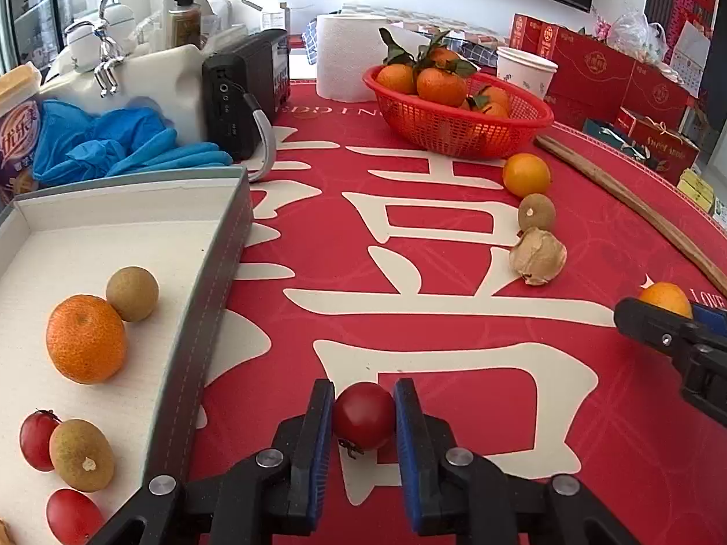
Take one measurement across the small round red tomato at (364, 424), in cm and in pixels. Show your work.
Real size ≈ 2.3 cm
Edges: (364, 382), (364, 451)
Apparent size = 451 - 382 = 69 px
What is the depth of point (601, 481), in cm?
11.0
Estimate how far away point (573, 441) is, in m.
0.12
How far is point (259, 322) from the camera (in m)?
0.16
